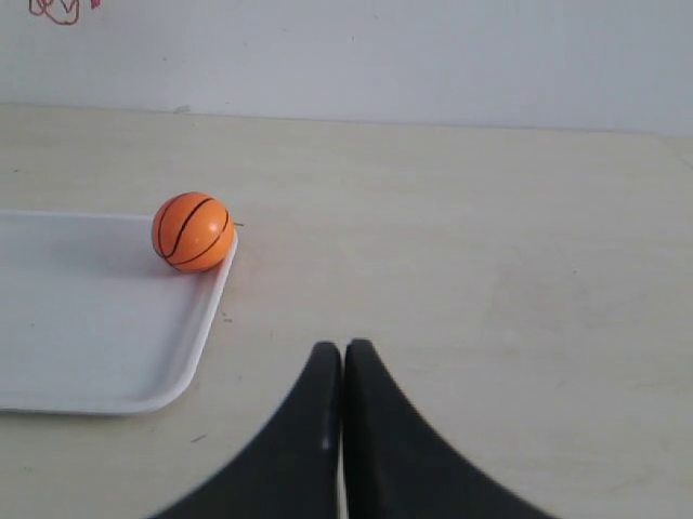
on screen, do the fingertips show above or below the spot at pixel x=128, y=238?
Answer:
below
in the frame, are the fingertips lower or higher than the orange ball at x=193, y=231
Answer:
lower
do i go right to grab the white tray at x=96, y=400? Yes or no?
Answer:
no
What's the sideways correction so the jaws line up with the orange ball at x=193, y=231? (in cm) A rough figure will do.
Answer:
11 cm to the left
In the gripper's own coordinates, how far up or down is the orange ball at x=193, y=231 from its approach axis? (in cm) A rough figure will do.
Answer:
6 cm down
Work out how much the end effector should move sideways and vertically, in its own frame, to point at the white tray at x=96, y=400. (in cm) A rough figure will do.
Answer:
15 cm to the left and 13 cm down
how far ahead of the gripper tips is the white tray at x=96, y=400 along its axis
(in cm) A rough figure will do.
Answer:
about 17 cm
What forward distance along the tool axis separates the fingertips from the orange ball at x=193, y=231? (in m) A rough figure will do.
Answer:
about 0.26 m
